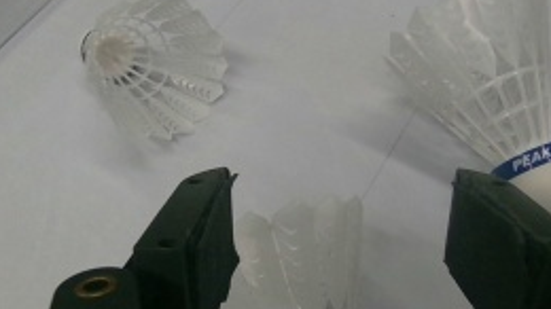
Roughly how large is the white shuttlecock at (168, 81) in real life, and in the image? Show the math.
True span: about 6.1 cm
Endpoints: (125, 0), (193, 127)
Span in pixels = sqrt((193 - 125)^2 + (127 - 0)^2) = 144 px
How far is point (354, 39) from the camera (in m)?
0.226
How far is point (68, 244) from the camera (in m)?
0.200
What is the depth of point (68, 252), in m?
0.198
